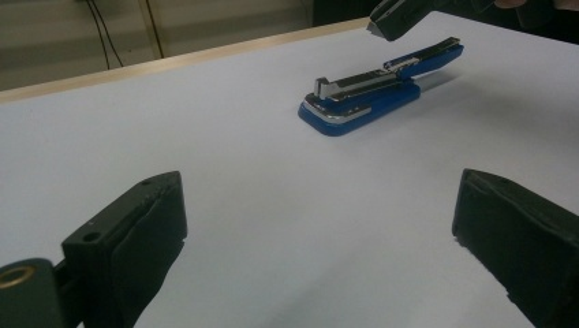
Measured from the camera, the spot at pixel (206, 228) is nineteen centimetres away.
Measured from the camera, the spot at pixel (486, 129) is twenty-eight centimetres away.
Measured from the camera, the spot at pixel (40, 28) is one hundred five centimetres away.
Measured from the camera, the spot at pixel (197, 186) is twenty-two centimetres away.
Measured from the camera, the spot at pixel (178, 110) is thirty centimetres away.
